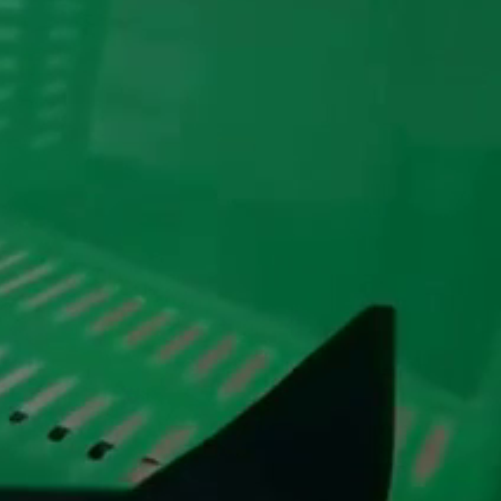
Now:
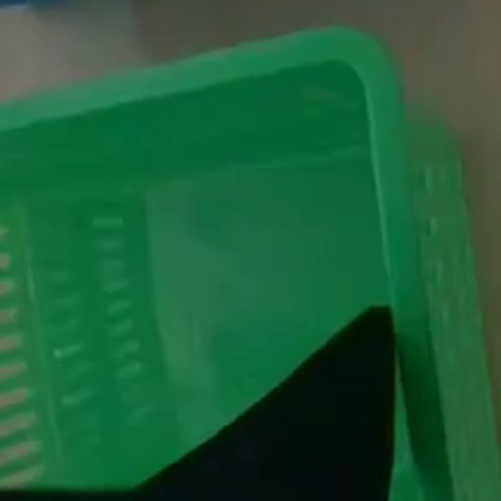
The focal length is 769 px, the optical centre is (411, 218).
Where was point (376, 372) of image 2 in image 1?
on the gripper
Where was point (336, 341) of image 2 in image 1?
on the gripper
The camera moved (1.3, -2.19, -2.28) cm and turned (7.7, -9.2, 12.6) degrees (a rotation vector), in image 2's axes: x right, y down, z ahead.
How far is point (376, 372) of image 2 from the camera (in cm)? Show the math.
Match in image 1: it moves with the camera, so can't triangulate
Estimated depth ≈ 9.2 cm
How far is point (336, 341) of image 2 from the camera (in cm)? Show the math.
Match in image 1: it moves with the camera, so can't triangulate
Estimated depth ≈ 9.2 cm
